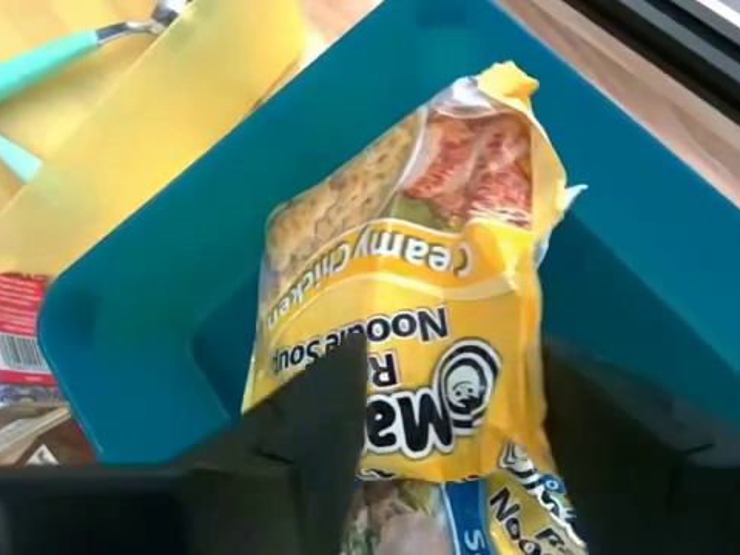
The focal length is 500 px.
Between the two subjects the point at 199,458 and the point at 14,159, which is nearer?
the point at 199,458

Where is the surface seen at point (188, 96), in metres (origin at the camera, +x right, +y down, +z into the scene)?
(-0.076, -0.076, 0.217)

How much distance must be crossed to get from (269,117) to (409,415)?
114mm

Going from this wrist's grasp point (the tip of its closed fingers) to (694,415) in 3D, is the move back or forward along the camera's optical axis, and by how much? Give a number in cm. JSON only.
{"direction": "back", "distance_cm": 4.0}

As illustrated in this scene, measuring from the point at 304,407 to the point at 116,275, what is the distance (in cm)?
13.9

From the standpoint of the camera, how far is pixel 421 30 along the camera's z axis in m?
0.174

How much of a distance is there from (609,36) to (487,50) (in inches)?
3.27

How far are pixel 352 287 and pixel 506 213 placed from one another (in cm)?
4.6

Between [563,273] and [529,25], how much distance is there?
0.118m

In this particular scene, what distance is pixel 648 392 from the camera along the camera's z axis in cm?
7.6

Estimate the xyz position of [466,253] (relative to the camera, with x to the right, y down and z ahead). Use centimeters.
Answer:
(2.3, -0.6, 11.8)

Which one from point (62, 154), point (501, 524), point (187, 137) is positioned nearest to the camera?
point (501, 524)

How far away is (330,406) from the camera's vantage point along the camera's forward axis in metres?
0.075

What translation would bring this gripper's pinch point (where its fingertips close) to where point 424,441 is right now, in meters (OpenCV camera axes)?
(-0.007, 0.021, 0.009)

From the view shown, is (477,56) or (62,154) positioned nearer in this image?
(477,56)

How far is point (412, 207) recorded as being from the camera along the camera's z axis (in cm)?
12.9

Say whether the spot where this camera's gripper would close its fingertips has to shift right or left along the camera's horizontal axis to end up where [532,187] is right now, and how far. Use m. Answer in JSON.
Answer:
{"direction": "right", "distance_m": 0.019}

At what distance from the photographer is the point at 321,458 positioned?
6.5 centimetres

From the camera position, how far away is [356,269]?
13.7cm

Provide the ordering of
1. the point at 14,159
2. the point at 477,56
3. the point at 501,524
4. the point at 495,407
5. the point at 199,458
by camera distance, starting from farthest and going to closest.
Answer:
the point at 14,159 > the point at 477,56 > the point at 501,524 > the point at 495,407 > the point at 199,458

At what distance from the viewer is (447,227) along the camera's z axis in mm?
123

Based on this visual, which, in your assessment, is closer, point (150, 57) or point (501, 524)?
point (501, 524)

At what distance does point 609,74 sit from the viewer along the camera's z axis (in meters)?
0.208

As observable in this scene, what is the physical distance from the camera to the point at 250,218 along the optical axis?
0.202 m

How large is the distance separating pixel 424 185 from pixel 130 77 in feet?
0.436

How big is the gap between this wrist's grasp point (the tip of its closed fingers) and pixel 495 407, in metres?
0.014

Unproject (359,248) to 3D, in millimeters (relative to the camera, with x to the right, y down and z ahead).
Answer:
(-2, -8, 138)
